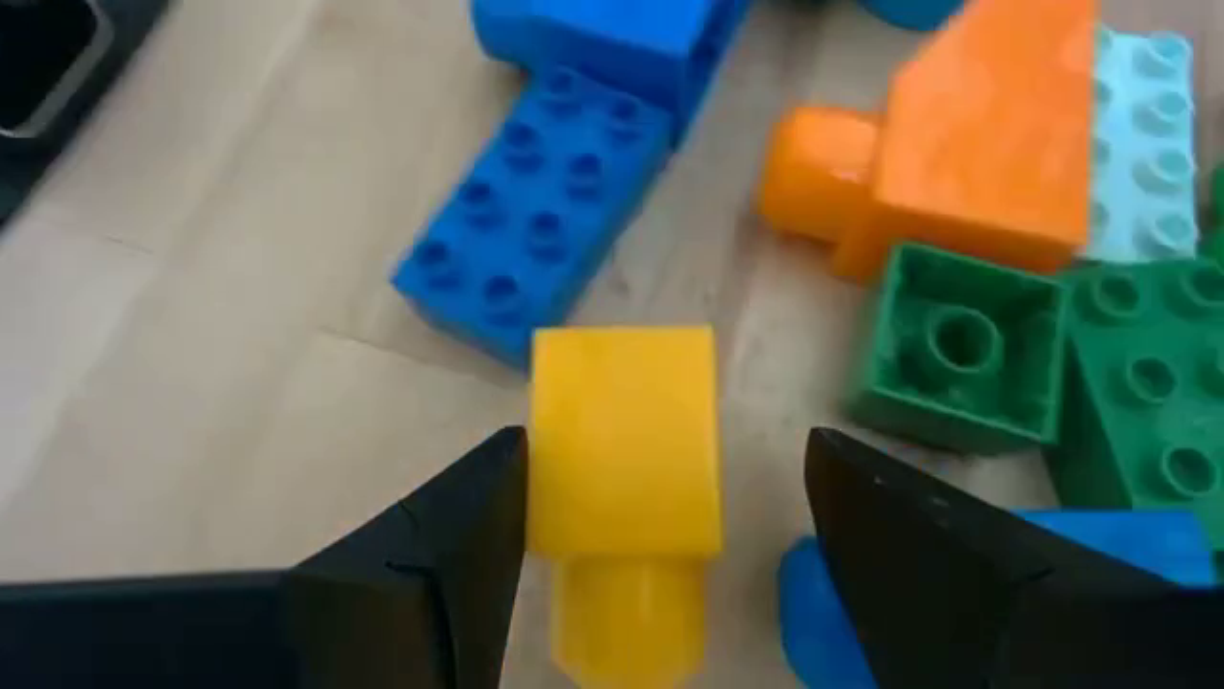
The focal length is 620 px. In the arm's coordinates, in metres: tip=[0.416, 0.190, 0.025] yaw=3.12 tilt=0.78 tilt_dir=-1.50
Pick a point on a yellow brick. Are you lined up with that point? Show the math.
Yellow brick: pixel (622, 469)
Going straight down, the gripper lands at: (675, 452)
Gap right in the image ≈ -0.009 m
Gap up in the image ≈ -0.004 m
Image right, in the arm's axes = (cos(yaw), sin(yaw)) = (cos(3.12), sin(3.12)) = (-1.000, 0.022)
Image up, in the arm's axes = (-sin(yaw), cos(yaw)) = (-0.022, -1.000)
Move = gap right × image right + gap up × image up = -0.009 × (-1.000, 0.022) + (-0.004) × (-0.022, -1.000) = (0.009, 0.004) m
Target = tip + move = (0.416, 0.190) + (0.009, 0.004) = (0.425, 0.194) m
Length of the move = √(0.009² + 0.004²) = 0.010 m
Lined up (within 0.02 m)? 0.010 < 0.02, so yes
